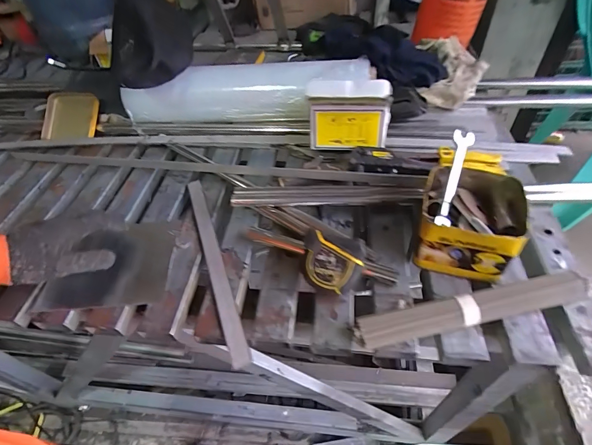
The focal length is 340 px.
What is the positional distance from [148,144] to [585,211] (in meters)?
1.26

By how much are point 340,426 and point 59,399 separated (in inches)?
34.36

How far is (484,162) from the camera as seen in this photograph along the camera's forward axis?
567 mm

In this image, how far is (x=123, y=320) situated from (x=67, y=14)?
1.00 m

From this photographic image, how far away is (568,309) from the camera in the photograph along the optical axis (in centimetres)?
41.3

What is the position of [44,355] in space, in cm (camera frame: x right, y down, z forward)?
(-84.1, 44.4, 113.2)

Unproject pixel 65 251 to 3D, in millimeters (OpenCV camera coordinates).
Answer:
(-302, 38, 442)

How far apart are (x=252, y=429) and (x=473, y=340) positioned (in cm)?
97.3

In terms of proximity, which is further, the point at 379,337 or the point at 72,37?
the point at 72,37

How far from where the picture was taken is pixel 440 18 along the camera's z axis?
2.518ft

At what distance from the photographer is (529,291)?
0.40 m

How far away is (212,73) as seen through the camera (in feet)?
2.24

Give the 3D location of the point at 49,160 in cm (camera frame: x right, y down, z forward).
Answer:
(-50.9, -12.8, 69.9)

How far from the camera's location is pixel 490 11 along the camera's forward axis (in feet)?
3.55

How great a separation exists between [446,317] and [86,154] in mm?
728

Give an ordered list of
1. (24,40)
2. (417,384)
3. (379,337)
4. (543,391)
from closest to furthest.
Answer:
(379,337), (543,391), (417,384), (24,40)

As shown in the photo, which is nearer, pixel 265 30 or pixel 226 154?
pixel 226 154

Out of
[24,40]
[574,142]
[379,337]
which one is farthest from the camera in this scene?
[574,142]

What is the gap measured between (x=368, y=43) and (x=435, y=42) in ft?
0.87

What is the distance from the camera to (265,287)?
468 millimetres

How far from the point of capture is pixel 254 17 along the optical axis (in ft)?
3.45

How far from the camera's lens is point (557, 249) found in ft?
1.55

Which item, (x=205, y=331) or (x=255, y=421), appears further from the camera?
(x=255, y=421)
